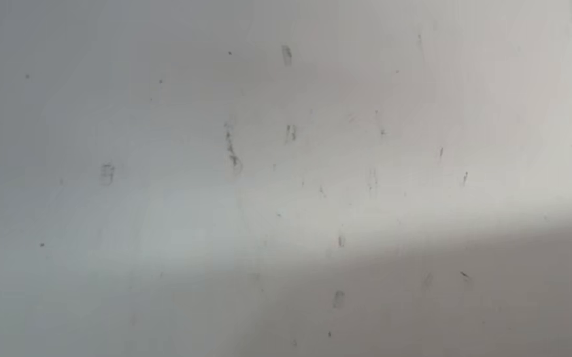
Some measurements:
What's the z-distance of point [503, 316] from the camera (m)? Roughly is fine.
It's about 0.20 metres away.
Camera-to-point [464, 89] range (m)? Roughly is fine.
It's about 0.21 metres away.
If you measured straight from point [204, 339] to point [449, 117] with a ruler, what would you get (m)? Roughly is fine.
Close to 0.14 metres.
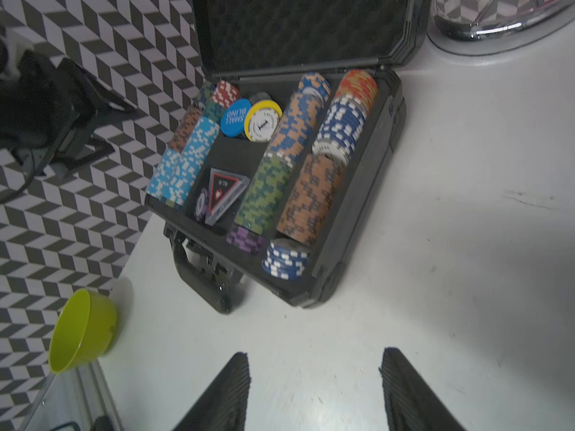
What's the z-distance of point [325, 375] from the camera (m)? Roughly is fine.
It's about 0.21 metres away.
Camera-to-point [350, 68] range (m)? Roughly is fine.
It's about 0.25 metres away.
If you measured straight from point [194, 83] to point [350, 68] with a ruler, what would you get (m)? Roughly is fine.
Close to 0.41 metres.
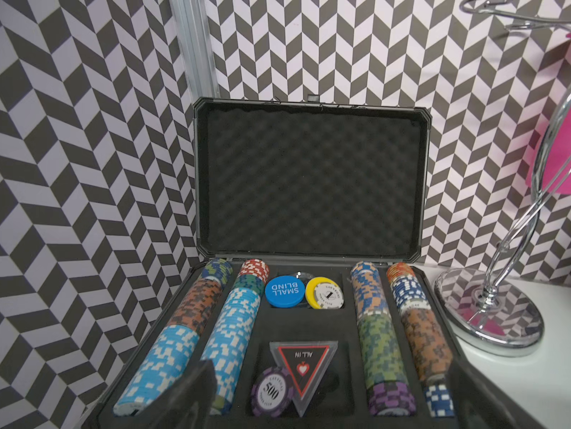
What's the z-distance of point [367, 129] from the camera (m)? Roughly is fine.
It's about 0.36 metres away.
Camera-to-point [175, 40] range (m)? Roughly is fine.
It's about 0.39 metres away.
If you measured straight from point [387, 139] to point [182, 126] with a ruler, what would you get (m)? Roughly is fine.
Close to 0.33 metres.
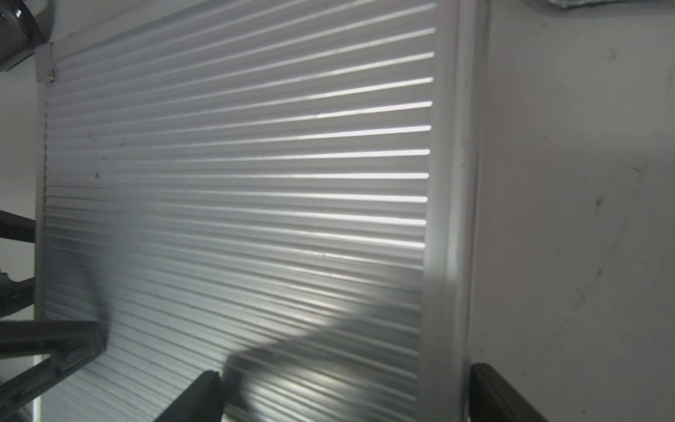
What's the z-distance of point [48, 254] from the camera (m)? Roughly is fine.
It's about 0.13 metres away.
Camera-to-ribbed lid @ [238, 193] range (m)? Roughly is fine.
It's about 0.09 metres away.
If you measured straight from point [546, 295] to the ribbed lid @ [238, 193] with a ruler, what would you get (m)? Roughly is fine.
Close to 0.11 metres.
